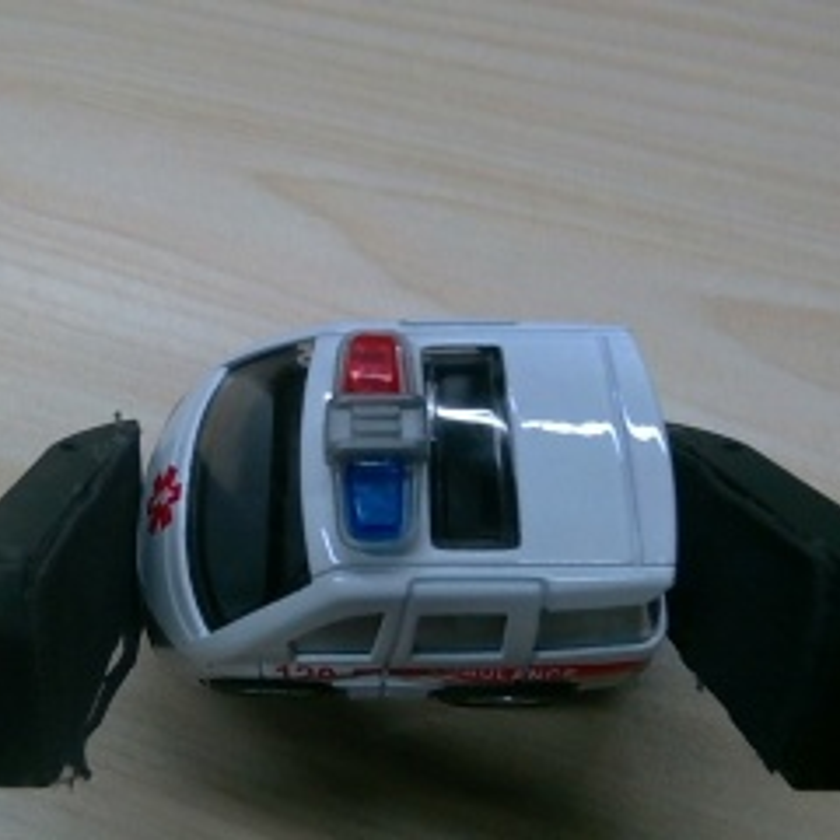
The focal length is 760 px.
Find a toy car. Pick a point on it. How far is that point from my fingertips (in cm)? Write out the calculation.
Where the fingertips would meet: at (380, 464), depth ≈ 11.2 cm
Toy car: at (407, 540), depth ≈ 6.5 cm
Forward = object depth − fingertip depth = 6.5 − 11.2 = -4.7 cm
Right of the fingertips ≈ -0.1 cm
Down from the fingertips ≈ 0.4 cm
Distance = √(forward² + right² + down²) = √((-4.7)² + (-0.1)² + 0.4²) = 4.7 cm
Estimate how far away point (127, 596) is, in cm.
8.3
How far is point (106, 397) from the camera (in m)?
0.129
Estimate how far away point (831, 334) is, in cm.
13.4
